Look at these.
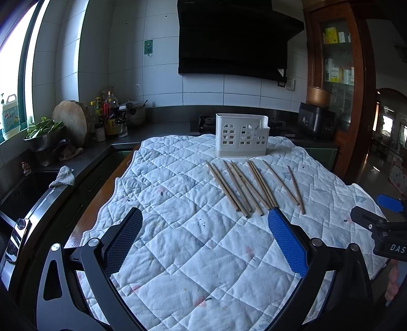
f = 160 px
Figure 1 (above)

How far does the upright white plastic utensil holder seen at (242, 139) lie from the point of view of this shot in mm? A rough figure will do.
520
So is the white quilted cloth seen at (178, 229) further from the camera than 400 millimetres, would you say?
no
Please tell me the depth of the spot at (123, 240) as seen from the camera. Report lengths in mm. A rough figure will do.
76
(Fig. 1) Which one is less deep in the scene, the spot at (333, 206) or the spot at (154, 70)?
spot at (333, 206)
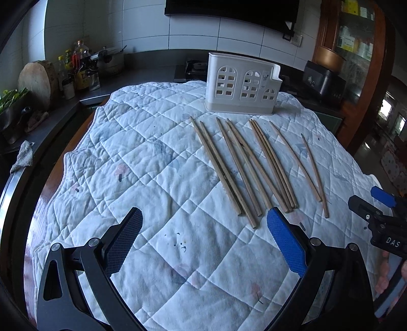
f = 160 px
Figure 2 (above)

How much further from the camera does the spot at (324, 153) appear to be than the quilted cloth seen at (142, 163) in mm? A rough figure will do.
68
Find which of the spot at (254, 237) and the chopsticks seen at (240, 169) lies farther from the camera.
chopsticks seen at (240, 169)
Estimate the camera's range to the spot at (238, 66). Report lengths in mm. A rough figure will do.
292
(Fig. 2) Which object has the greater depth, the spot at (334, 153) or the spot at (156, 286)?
spot at (334, 153)
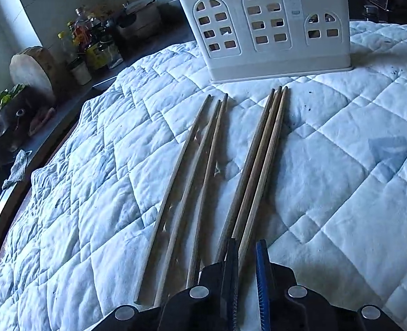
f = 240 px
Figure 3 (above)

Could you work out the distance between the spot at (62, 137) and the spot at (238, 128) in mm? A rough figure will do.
625
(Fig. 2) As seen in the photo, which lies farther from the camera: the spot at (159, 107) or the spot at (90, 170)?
spot at (159, 107)
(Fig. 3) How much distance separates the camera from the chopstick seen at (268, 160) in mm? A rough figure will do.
180
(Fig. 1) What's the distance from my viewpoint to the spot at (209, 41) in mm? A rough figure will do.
889
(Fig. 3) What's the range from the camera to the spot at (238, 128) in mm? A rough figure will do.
228
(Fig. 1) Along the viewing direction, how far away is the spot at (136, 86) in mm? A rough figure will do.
1079
